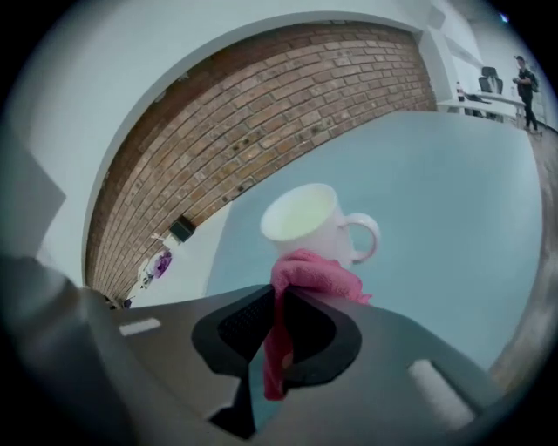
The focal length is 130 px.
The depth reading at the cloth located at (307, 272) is 103 millimeters.
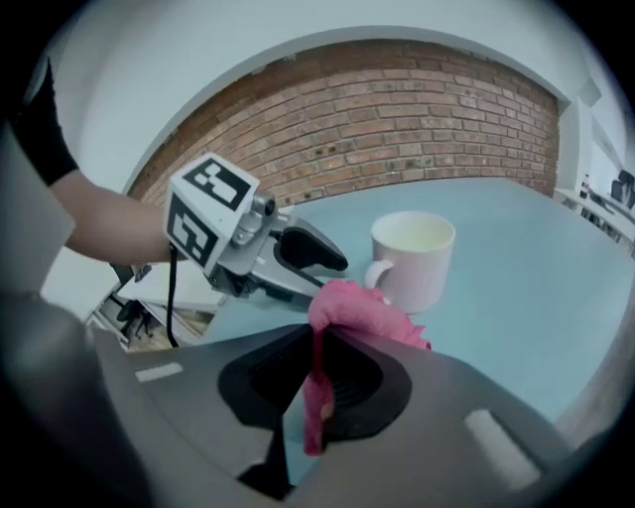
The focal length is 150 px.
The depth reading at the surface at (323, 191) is 687 millimeters.
